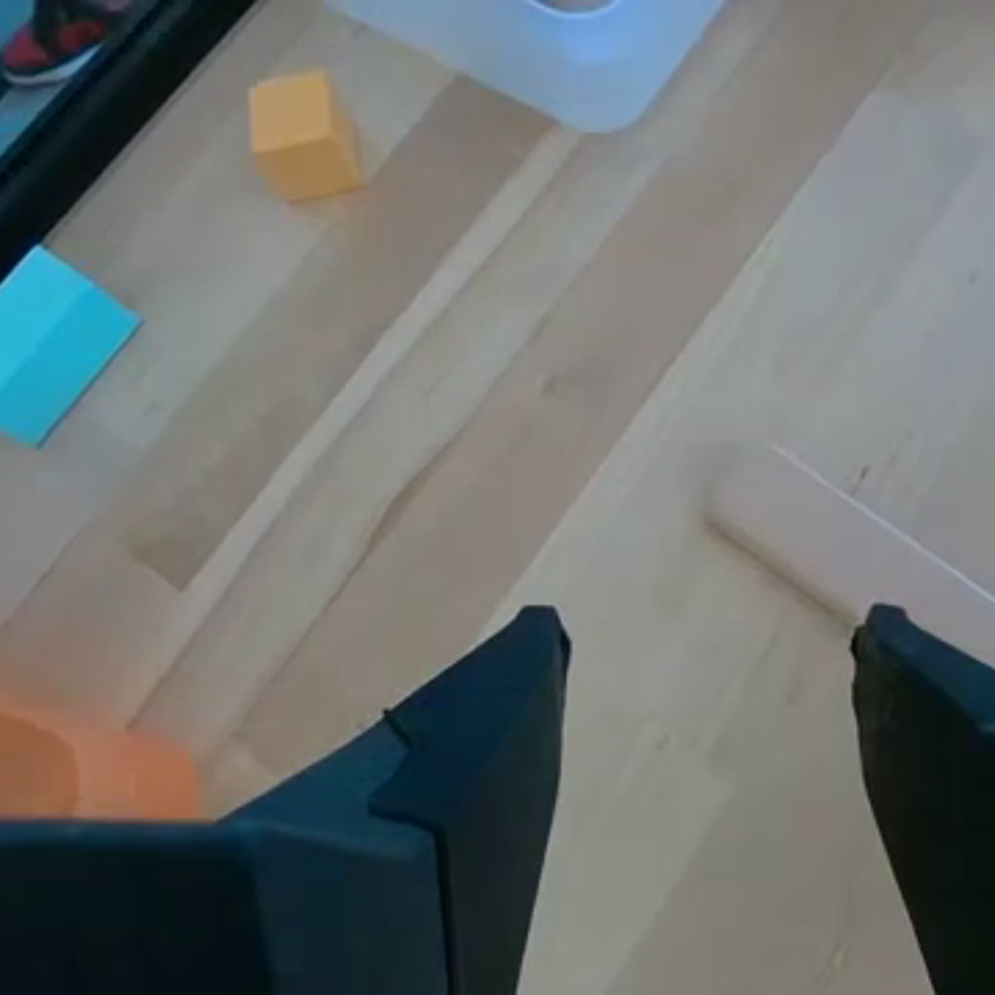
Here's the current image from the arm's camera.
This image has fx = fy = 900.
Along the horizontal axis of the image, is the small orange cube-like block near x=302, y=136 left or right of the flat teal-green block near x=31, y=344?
right

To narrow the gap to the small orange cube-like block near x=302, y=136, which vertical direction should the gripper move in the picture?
up

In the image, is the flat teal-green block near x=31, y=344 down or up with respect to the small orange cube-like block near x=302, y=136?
down

